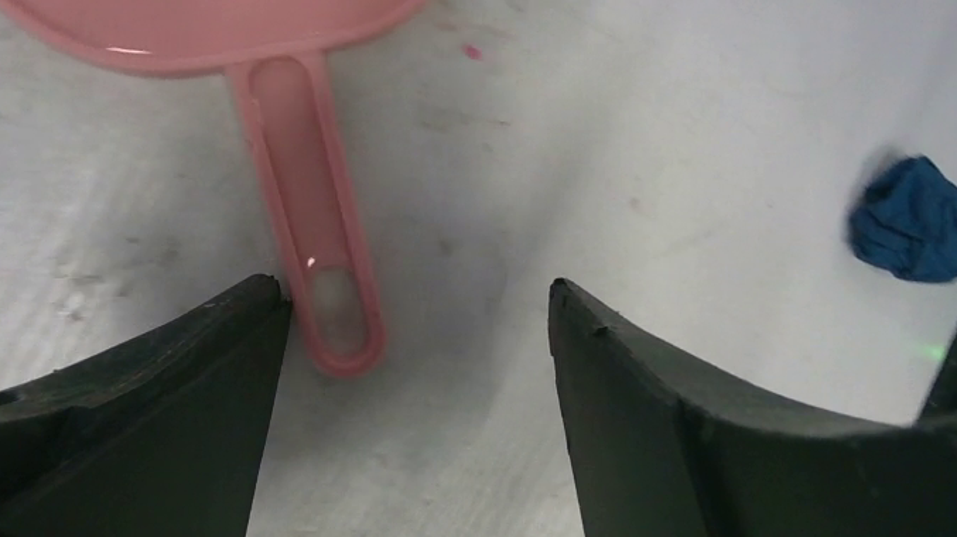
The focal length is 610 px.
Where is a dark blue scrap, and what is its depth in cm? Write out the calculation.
Pixel: (913, 239)
Edges: (880, 267), (956, 187)
Apparent span = sqrt((956 - 880)^2 + (267 - 187)^2) = 110 px
Actual span ≈ 3.5 cm
Distance = focal length * actual span / apparent span = 610 * 3.5 / 110 = 19.4 cm
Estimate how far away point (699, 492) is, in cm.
6.2
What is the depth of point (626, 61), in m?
0.179
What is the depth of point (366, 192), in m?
0.158
